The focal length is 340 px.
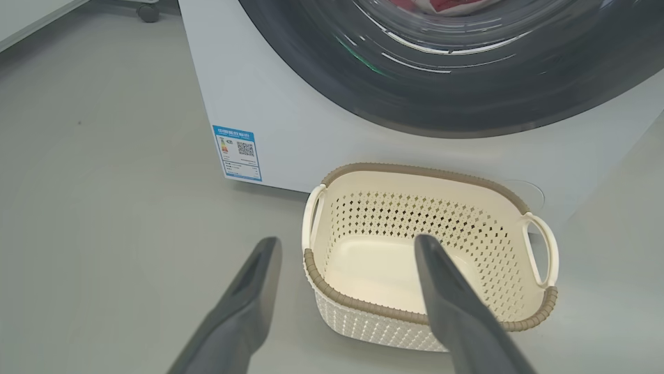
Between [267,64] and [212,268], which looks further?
[212,268]

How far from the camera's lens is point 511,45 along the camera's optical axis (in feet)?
1.111

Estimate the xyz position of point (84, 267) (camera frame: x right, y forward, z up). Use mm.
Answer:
(-357, 490, -117)

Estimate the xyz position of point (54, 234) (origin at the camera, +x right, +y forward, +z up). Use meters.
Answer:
(-0.428, 0.525, -0.074)

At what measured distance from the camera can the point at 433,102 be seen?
36.7 cm

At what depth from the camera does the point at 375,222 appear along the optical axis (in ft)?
1.744

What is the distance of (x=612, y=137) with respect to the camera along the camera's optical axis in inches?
15.90

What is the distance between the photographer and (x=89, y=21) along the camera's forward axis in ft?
3.425

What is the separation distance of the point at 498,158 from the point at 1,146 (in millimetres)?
883

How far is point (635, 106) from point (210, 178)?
0.623 m

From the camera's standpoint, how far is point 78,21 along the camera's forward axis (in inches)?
40.94

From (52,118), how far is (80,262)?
0.400 metres

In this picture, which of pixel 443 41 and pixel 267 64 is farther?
pixel 267 64

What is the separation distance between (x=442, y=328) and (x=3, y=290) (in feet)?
2.018

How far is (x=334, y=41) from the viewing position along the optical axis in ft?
1.174

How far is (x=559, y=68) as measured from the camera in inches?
12.70

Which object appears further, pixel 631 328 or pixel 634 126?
pixel 631 328

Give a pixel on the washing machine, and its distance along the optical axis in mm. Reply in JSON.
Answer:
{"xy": [272, 109], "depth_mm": 472}
